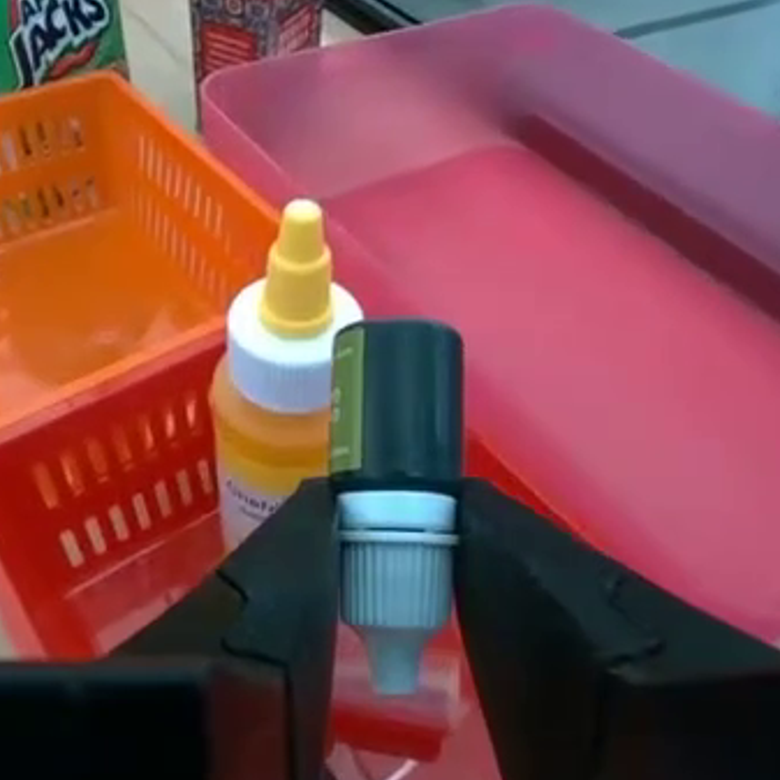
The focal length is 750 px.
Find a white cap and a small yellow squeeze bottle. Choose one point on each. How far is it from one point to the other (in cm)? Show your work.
White cap: pixel (399, 565), depth ≈ 9.4 cm
Small yellow squeeze bottle: pixel (274, 399), depth ≈ 14.3 cm
Offset across the image ≈ 2.7 cm
Depth offset = 14.3 - 9.4 = 4.9 cm
Distance = sqrt(offset across the image^2 + depth offset^2) = sqrt(2.7^2 + 4.9^2) = 5.6 cm
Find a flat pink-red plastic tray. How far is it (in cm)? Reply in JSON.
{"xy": [683, 306], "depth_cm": 30.5}
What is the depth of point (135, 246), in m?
0.309
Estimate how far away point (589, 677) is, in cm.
6.1
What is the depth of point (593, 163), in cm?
34.9
